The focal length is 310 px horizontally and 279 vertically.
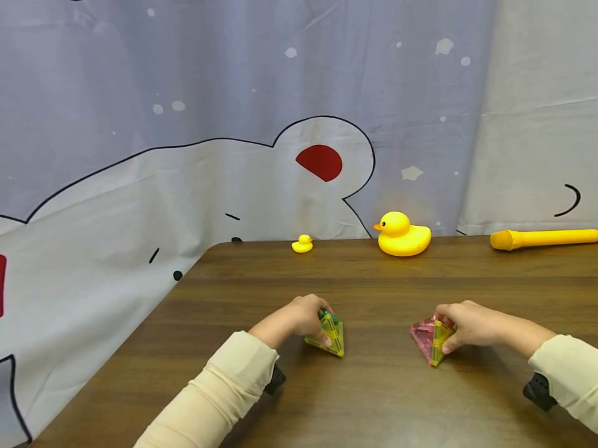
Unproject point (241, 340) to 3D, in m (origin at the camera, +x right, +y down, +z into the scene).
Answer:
(-0.069, 0.157, 0.383)

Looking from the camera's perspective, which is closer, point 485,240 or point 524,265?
point 524,265

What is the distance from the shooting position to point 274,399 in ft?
1.410

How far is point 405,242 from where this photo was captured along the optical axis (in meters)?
0.661

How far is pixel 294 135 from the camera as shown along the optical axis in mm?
676

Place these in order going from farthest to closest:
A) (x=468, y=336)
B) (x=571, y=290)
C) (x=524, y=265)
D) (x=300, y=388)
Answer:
(x=524, y=265) → (x=571, y=290) → (x=300, y=388) → (x=468, y=336)

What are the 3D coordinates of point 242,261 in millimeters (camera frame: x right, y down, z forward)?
(-138, 102, 777)

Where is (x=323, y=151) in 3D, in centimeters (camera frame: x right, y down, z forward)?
(5.7, -18.4, 69.1)

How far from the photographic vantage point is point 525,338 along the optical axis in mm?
323

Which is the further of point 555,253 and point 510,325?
point 555,253

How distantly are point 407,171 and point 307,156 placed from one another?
228mm

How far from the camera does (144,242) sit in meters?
0.721

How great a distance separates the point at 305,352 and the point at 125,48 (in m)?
0.688

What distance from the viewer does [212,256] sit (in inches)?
32.87

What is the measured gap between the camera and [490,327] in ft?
1.161

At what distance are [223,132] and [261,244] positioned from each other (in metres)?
0.340

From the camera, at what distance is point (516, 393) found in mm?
365

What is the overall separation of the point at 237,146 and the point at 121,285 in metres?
0.400

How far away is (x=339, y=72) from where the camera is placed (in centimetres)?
58.7

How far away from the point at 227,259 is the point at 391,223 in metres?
0.421

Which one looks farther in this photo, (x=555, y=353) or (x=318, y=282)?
(x=318, y=282)

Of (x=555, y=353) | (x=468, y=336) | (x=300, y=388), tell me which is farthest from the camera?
(x=300, y=388)

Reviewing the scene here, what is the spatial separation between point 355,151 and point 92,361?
64.0 cm
